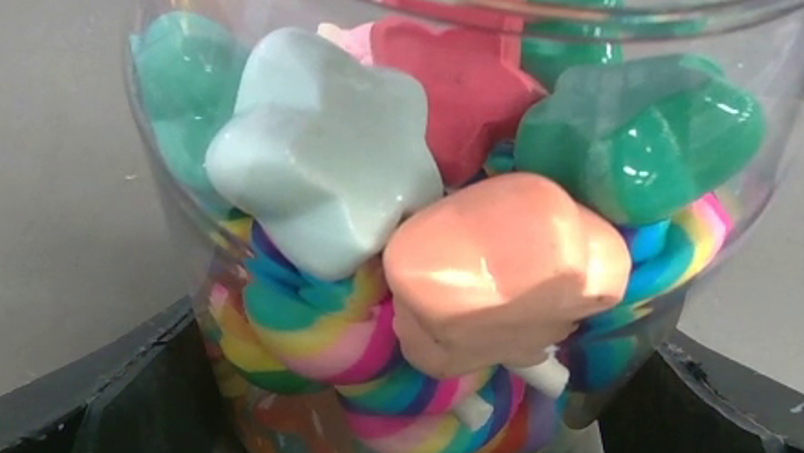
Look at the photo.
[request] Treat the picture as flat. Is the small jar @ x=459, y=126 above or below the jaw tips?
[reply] above
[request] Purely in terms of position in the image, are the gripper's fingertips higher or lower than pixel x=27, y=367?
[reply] higher
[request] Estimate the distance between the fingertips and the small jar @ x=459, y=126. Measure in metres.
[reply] 0.088
